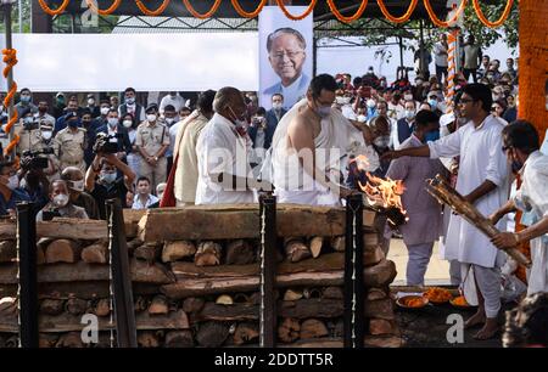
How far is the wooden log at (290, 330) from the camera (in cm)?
634.0
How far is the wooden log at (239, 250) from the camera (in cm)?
634.4
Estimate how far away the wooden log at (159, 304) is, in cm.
629.7
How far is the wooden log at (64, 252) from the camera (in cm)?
628.5
